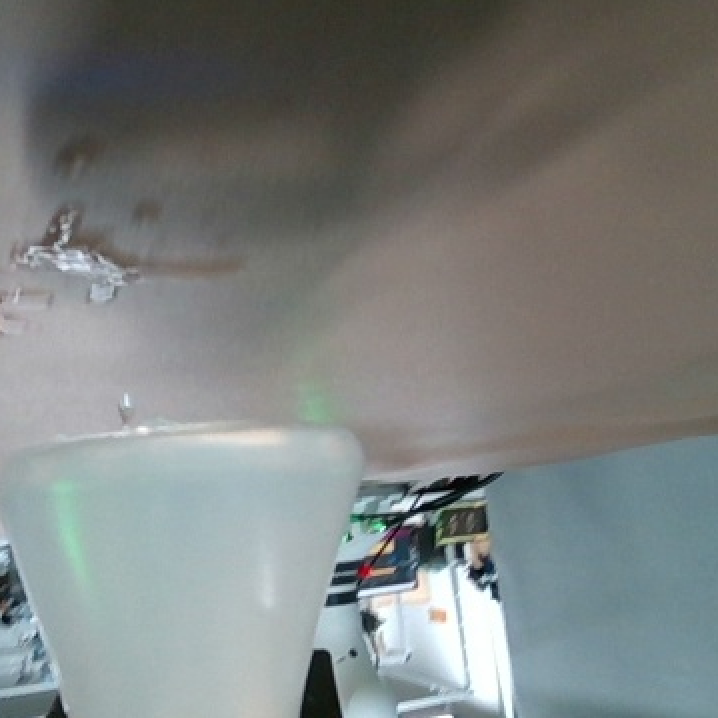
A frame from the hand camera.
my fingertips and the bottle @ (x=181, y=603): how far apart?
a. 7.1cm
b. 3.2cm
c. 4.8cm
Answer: c
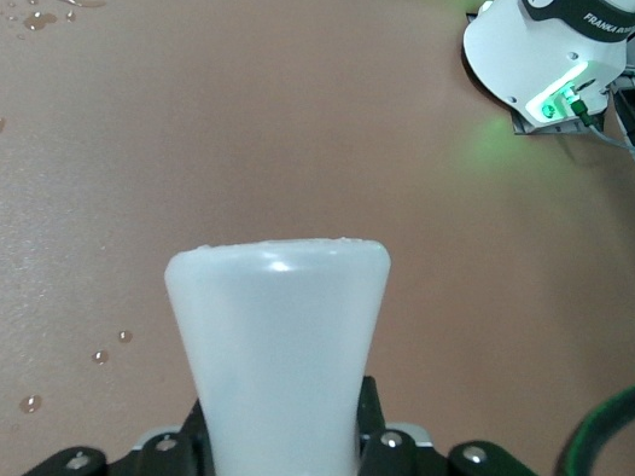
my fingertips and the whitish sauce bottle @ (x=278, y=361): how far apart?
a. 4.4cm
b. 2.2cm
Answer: a
